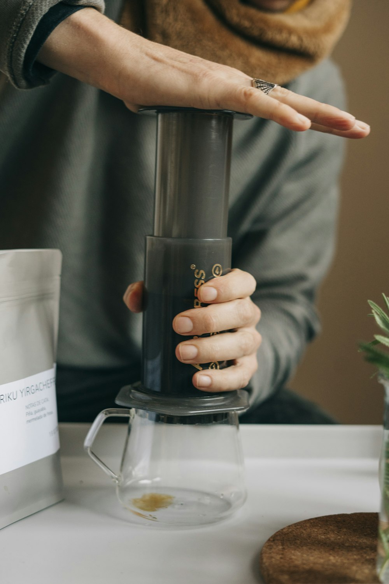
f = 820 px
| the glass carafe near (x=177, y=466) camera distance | 71.9 cm |
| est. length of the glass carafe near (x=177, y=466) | 14.5 cm |
